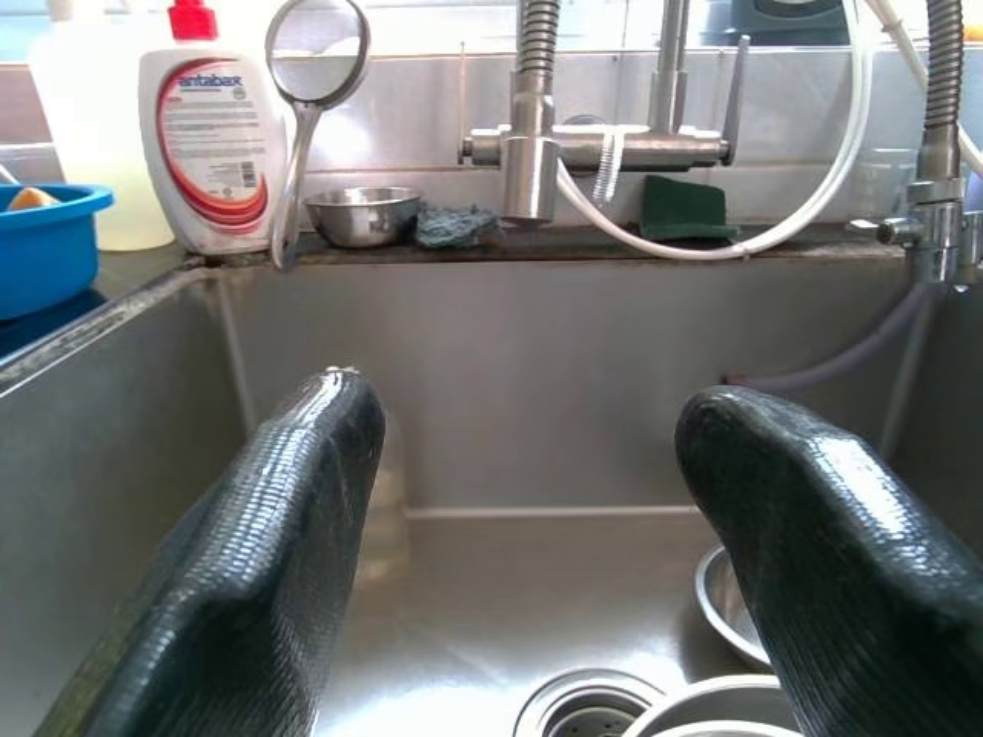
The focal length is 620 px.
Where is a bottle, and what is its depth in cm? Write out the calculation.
Location: (209, 108)
Opposite edges: (143, 133), (282, 118)
Size in pixels = sqrt((282 - 143)^2 + (133 - 118)^2) = 140 px
Real size: about 9.0 cm
Distance from the camera = focal length * real size / size in pixels = 620 * 9.0 / 140 = 39.9 cm
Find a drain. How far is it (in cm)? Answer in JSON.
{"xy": [599, 702], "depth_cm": 37.0}
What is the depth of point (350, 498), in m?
0.082
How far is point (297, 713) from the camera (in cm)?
6.5
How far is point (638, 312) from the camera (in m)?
0.452
